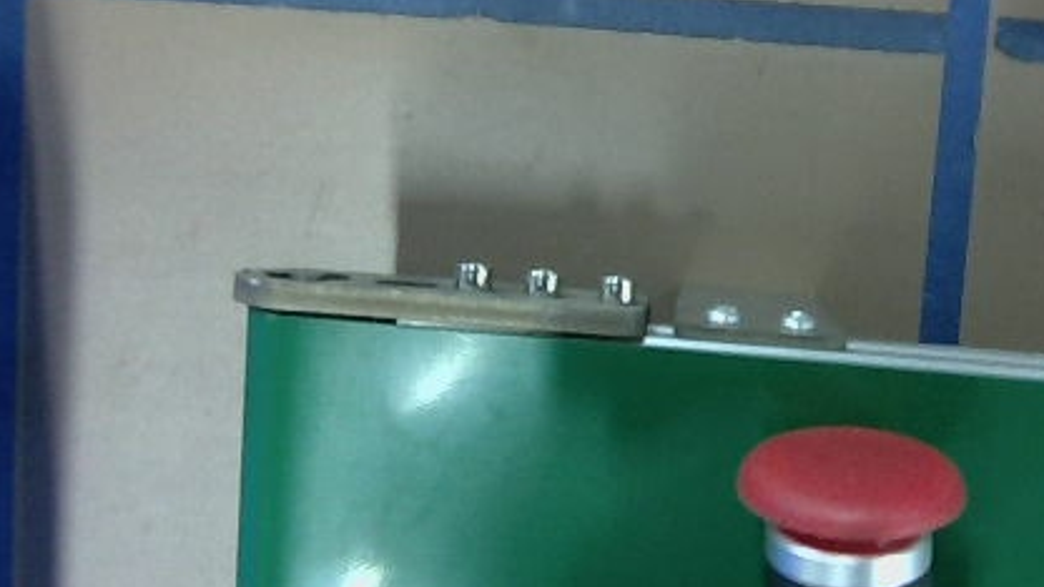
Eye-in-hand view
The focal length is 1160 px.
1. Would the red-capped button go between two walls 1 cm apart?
nope
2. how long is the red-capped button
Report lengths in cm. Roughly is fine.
4 cm
